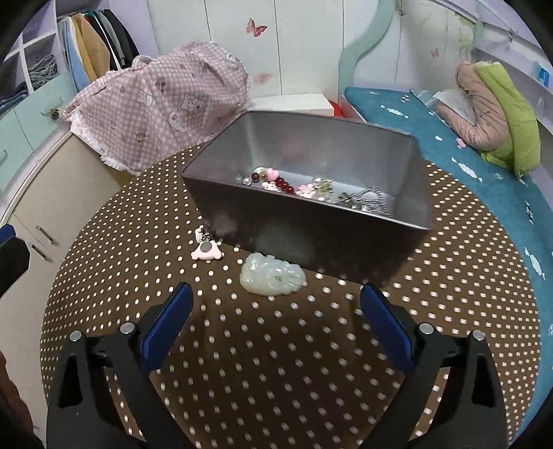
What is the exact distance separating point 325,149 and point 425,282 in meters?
0.135

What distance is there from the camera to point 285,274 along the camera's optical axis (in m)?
0.139

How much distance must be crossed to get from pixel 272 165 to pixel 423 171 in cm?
14.1

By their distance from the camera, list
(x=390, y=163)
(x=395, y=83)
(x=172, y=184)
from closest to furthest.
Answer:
(x=390, y=163), (x=172, y=184), (x=395, y=83)

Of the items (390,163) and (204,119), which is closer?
(390,163)

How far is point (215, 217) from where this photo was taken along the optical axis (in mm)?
137

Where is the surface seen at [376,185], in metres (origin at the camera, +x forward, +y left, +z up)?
(0.177, -0.091, 0.036)

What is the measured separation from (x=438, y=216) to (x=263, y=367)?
193 mm

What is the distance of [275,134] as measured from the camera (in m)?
0.174

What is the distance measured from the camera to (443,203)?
16.8 centimetres

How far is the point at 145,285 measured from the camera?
0.490 ft

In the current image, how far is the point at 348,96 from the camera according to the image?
1.071 meters

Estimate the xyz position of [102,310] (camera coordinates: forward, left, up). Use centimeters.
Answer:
(13.3, 15.6, -7.7)

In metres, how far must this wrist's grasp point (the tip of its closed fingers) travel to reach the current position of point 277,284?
0.005

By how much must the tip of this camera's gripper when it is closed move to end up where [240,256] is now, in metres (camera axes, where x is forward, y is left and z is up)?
(0.029, 0.028, 0.013)

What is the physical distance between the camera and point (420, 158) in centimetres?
11.1

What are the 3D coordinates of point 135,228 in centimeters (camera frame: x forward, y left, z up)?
(18.9, 14.7, -0.4)

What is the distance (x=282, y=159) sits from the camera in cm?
19.5

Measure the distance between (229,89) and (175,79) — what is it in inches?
14.17

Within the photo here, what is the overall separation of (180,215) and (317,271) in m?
0.137

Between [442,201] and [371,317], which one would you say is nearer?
[371,317]

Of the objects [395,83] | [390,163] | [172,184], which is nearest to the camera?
[390,163]

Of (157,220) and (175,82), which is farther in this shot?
(175,82)

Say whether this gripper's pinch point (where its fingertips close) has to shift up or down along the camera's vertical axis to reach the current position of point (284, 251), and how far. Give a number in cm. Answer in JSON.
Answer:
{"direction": "up", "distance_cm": 1.9}

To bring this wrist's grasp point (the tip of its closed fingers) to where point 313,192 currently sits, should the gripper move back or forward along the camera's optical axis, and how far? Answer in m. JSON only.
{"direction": "forward", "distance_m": 0.055}

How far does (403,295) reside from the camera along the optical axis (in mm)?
125

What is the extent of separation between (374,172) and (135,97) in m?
0.734
